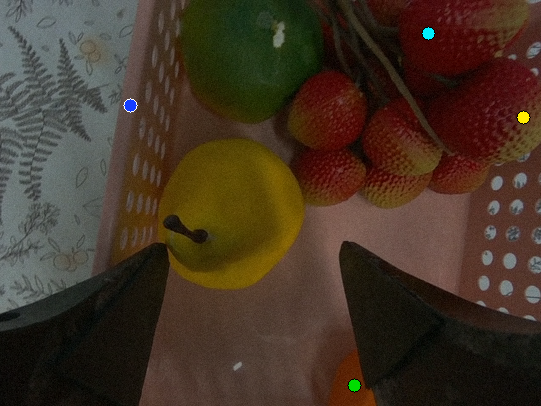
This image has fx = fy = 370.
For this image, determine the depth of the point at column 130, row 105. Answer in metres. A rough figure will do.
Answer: 0.13 m
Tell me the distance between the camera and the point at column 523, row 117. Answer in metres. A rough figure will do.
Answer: 0.13 m
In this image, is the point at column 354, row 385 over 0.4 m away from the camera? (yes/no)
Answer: no
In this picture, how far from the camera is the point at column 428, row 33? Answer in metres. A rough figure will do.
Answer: 0.12 m
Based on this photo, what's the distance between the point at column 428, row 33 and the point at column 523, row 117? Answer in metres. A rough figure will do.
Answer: 0.05 m
